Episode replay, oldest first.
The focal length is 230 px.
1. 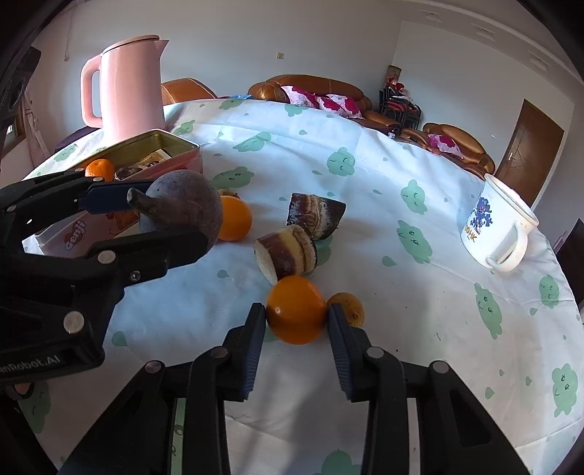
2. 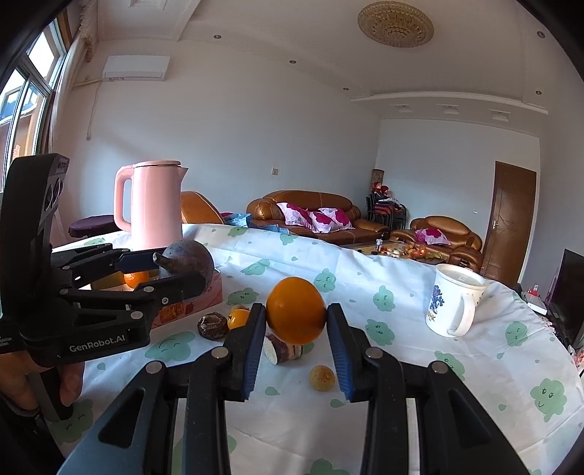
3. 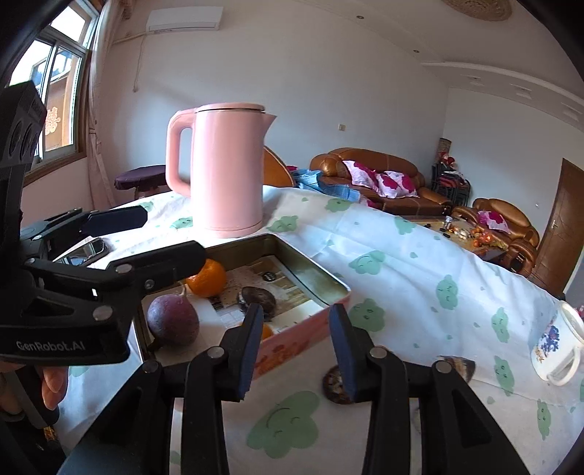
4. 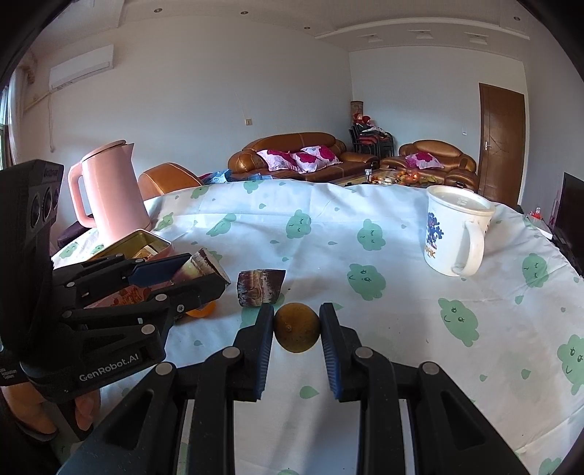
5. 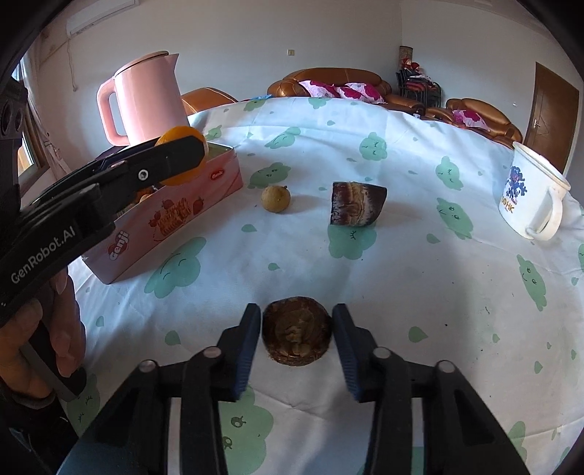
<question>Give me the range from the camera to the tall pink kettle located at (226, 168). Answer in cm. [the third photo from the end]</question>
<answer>approximately 32.8 cm</answer>
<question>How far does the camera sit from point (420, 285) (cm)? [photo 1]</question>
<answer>approximately 17.4 cm</answer>
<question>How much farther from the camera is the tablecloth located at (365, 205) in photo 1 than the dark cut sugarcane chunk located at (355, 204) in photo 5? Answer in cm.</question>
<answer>8.5 cm</answer>
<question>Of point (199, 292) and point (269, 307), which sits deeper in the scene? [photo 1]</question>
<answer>point (199, 292)</answer>
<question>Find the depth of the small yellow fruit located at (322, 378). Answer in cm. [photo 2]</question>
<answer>approximately 18.5 cm</answer>
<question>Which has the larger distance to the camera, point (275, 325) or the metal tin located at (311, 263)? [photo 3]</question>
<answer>the metal tin located at (311, 263)</answer>
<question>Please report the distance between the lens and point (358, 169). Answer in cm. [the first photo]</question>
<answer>approximately 31.5 cm</answer>
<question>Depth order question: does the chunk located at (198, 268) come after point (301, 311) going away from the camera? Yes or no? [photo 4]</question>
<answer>yes</answer>
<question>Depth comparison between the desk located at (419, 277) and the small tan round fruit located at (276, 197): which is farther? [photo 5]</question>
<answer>the small tan round fruit</answer>
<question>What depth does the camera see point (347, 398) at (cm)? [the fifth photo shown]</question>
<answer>approximately 10.0 cm</answer>
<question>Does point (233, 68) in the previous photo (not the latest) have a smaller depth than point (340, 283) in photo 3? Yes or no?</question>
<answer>no</answer>
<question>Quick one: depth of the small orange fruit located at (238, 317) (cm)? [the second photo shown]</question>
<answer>approximately 24.8 cm</answer>
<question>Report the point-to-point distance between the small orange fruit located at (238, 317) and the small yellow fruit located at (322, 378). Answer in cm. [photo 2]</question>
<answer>approximately 11.9 cm</answer>
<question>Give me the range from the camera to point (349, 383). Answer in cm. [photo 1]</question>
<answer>approximately 6.8 cm</answer>
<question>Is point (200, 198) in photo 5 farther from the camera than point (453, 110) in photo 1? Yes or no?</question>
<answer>no</answer>
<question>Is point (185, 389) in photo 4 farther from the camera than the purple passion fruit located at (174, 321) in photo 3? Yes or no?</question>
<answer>no</answer>
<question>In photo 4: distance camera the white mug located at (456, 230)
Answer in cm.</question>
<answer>approximately 20.5 cm</answer>
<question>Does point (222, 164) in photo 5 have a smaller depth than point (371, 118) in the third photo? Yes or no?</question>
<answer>yes</answer>
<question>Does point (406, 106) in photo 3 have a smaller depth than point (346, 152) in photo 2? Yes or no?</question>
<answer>yes</answer>
